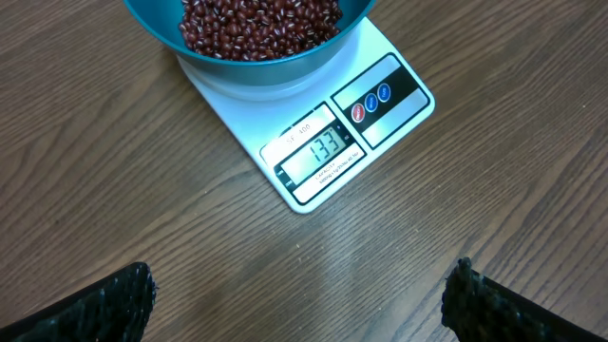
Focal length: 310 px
Determine the left-right offset of the scale @ (313, 124) from the fingertips. A rough figure will do.
7 mm right.
Is the blue bowl @ (269, 71) to your left, gripper-wise?
Yes.
how far is the blue bowl @ (269, 71) in front of gripper along the direction its pointing
A rough figure will do.
119 mm.
